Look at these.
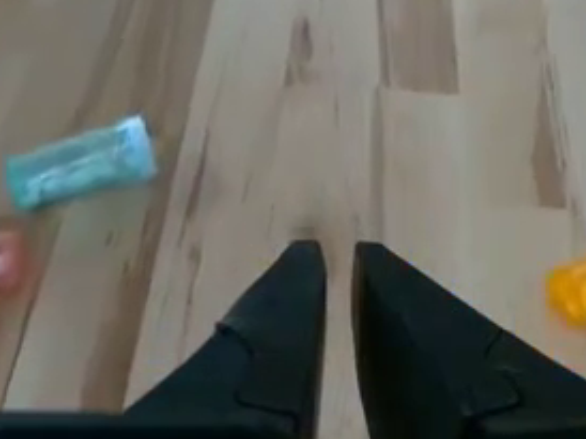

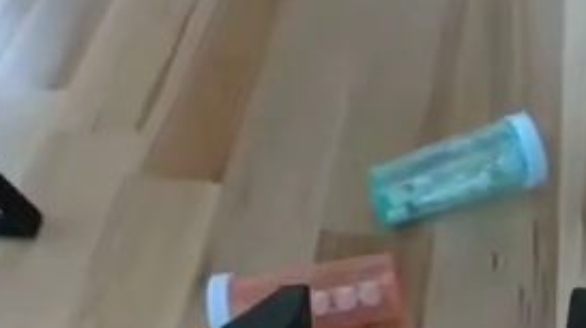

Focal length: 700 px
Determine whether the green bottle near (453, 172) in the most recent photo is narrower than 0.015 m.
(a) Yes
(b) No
b
